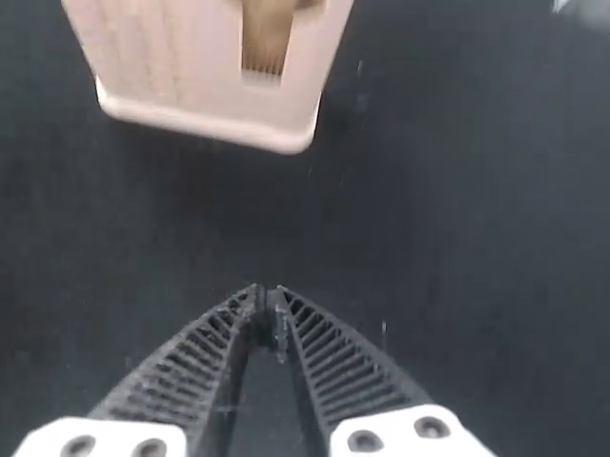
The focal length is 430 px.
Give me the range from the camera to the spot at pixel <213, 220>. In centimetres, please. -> approximately 24.2 centimetres
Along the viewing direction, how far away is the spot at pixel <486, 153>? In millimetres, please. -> approximately 283 millimetres
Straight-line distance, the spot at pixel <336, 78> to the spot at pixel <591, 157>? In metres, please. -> approximately 0.182 metres
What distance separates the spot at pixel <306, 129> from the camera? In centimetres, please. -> approximately 26.5 centimetres
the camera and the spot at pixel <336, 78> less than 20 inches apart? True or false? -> true
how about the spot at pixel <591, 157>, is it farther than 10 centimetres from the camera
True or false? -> true
